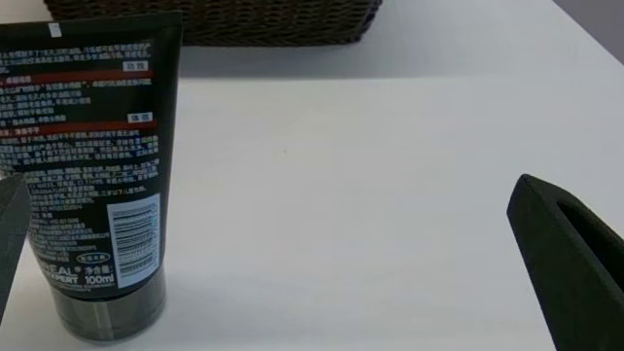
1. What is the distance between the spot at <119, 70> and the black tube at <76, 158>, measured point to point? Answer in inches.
roughly 1.4 inches
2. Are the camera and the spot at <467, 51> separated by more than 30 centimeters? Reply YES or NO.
YES
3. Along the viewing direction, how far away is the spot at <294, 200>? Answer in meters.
roughly 0.363 meters
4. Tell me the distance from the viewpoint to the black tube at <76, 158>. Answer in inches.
roughly 7.7 inches
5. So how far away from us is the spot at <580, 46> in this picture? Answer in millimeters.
roughly 560 millimeters
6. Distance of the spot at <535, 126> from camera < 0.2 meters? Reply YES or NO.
NO
